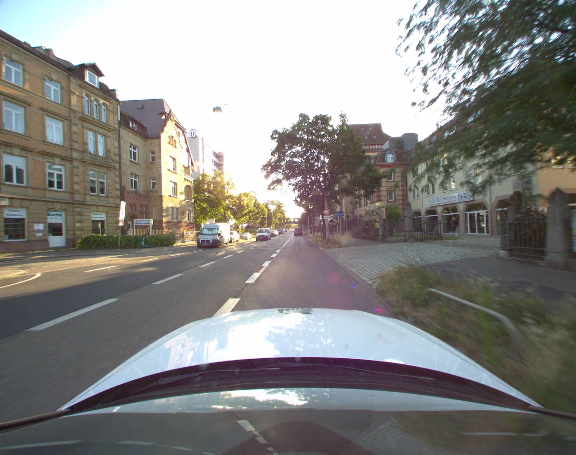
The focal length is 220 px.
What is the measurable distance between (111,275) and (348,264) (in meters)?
9.09

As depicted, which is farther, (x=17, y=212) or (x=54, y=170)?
(x=54, y=170)

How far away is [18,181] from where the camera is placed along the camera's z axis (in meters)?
16.5

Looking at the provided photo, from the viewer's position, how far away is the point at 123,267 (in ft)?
33.8

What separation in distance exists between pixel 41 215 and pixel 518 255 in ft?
96.4

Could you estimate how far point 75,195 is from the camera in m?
19.6

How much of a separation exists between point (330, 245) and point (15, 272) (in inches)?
677

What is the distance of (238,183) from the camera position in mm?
49816

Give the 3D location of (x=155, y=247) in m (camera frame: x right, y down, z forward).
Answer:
(-13.31, 2.02, 21.06)

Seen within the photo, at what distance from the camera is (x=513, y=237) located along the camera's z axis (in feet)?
22.9

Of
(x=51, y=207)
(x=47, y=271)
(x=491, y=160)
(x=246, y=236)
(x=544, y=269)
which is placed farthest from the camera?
(x=246, y=236)

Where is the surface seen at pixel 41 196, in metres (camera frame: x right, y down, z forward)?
(-20.32, -2.39, 17.49)

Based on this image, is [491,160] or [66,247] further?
[66,247]

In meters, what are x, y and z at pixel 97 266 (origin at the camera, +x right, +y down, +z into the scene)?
(-9.69, 2.01, 10.75)

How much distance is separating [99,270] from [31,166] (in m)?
15.5

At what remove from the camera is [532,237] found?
6936 mm

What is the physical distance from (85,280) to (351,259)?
10.1 meters

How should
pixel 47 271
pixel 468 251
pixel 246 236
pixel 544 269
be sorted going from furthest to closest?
pixel 246 236, pixel 47 271, pixel 468 251, pixel 544 269

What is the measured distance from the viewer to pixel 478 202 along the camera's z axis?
2097cm

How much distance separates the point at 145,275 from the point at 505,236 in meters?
12.5

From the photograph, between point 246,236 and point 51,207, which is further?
point 246,236

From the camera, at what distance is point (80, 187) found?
19959 mm

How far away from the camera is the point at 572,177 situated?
15542 mm
